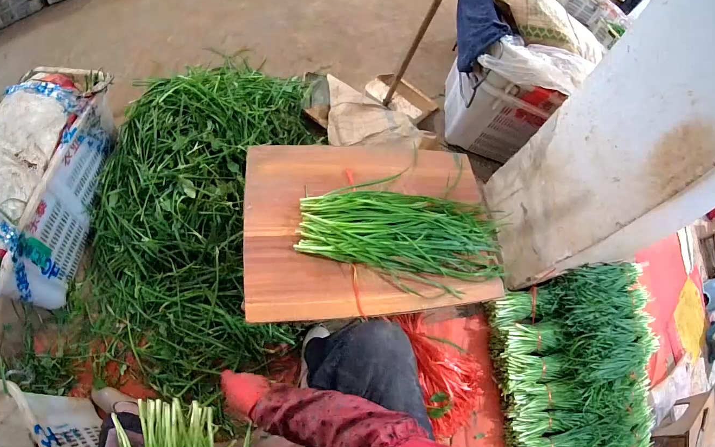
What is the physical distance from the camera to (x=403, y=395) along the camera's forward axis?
421 millimetres

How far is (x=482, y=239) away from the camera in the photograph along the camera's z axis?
706mm

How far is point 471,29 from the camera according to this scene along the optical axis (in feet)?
2.952

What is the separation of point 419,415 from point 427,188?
0.484 metres

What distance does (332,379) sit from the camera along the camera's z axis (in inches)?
18.84

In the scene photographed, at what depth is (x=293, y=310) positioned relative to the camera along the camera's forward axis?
0.593 metres

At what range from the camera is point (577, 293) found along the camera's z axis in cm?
91.6

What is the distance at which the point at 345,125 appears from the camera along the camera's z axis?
1084 mm

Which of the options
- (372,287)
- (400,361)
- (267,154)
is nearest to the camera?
(400,361)

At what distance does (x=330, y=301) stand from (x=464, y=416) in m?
0.554

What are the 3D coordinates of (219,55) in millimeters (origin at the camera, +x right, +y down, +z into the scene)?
(-597, -707, 1194)

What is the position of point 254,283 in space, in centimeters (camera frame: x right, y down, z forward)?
(-19.3, 11.2, 59.5)

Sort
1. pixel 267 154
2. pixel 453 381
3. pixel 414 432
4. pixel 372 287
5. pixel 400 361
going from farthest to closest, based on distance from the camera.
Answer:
pixel 453 381
pixel 267 154
pixel 372 287
pixel 400 361
pixel 414 432

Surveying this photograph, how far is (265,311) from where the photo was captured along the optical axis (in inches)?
22.61

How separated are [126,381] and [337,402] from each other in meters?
0.671

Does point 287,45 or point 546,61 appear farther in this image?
point 287,45

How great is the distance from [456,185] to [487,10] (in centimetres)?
63.4

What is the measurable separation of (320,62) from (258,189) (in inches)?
35.69

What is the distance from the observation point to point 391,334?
0.458 m

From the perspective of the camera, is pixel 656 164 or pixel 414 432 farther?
pixel 656 164

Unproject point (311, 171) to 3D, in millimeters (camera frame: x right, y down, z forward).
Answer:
(-100, -112, 709)

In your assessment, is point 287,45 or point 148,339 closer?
point 148,339

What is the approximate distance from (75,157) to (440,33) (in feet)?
6.395
